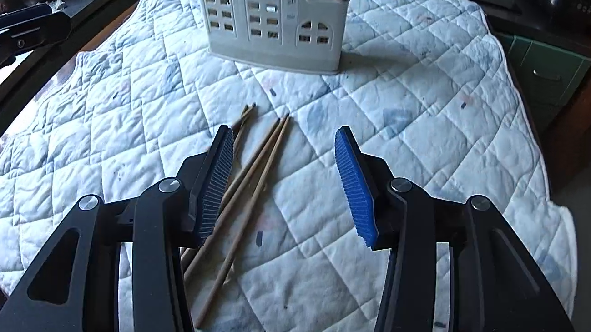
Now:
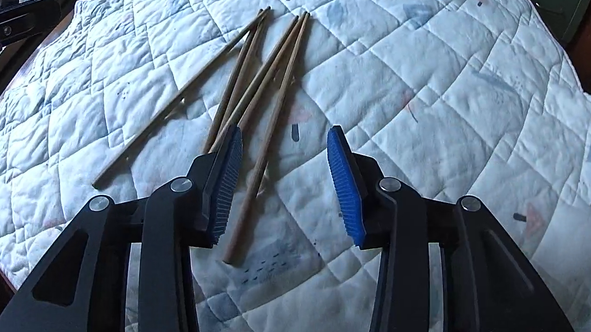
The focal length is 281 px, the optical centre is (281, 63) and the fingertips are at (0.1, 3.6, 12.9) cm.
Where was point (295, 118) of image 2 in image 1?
[261, 226]
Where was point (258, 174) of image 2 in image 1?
[226, 267]
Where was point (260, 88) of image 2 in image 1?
[236, 194]
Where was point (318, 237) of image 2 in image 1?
[266, 320]
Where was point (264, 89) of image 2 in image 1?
[239, 195]
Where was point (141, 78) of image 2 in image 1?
[134, 162]
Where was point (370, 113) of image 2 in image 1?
[326, 227]
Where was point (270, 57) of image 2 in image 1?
[248, 163]
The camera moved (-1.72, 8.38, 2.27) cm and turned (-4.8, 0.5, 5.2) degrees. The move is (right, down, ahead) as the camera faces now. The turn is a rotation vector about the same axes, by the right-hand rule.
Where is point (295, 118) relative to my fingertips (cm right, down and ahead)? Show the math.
Match in image 1: (261, 226)
Lens distortion: too large to triangulate
Estimated depth ≈ 20.2 cm
Right of the camera = (x − centre x) × depth ÷ focal length = (295 − 281) × 20.2 ÷ 281 = 1.0 cm
Down from the camera = (y − centre y) × depth ÷ focal length = (118 − 63) × 20.2 ÷ 281 = 4.0 cm
Offset = (right, down, depth) − fingertips = (1.0, 4.0, 20.2) − (0.1, 3.6, 12.9) = (0.9, 0.4, 7.3) cm
Would the fingertips close on that exact spot? no
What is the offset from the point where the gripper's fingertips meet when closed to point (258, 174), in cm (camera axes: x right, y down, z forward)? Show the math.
Match in image 1: (226, 267)
Lens distortion: too large to triangulate
Estimated depth ≈ 16.8 cm
Right of the camera ≈ -1.5 cm
Down from the camera ≈ 7.0 cm
Offset = (right, down, depth) − fingertips = (-1.5, 7.0, 16.8) − (0.1, 3.6, 12.9) = (-1.6, 3.4, 3.9) cm
Would the fingertips close on that exact spot? no
